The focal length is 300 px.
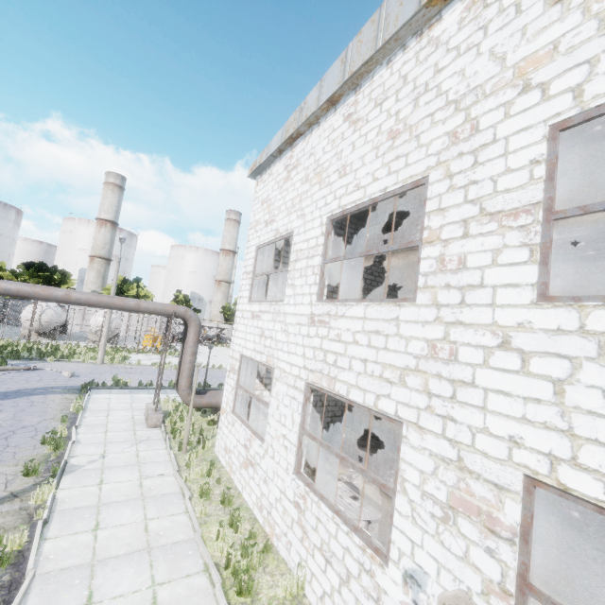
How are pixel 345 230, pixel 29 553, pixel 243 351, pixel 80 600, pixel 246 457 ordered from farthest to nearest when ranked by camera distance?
pixel 345 230 > pixel 243 351 > pixel 246 457 > pixel 29 553 > pixel 80 600

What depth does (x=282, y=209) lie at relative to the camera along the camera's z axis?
977 cm

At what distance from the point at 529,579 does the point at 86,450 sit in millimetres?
12233

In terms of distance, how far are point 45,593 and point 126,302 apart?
935 centimetres

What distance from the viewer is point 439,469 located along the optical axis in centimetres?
405

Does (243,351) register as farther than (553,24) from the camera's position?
Yes

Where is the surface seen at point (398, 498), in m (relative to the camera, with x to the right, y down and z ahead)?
(1.43, 2.92, 4.51)

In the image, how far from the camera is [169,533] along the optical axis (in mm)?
7039

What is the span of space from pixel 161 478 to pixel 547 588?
32.6 ft

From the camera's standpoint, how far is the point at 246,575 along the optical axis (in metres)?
6.18

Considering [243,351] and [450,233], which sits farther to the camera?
[243,351]

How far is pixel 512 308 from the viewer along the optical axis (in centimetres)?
360

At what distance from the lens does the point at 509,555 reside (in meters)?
3.26

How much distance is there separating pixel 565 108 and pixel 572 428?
3.52 metres

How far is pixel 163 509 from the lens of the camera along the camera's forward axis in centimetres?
783

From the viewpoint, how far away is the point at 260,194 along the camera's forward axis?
11750mm

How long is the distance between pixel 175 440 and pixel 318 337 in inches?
348

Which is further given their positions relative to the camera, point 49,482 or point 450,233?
point 49,482

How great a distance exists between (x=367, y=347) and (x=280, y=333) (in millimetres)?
3497

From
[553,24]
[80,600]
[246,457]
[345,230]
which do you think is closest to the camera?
[553,24]

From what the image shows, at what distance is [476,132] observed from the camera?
436 cm

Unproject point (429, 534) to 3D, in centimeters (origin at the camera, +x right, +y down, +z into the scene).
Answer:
(169, 309, 403)

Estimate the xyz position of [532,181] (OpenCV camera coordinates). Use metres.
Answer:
(2.77, -1.46, 3.64)
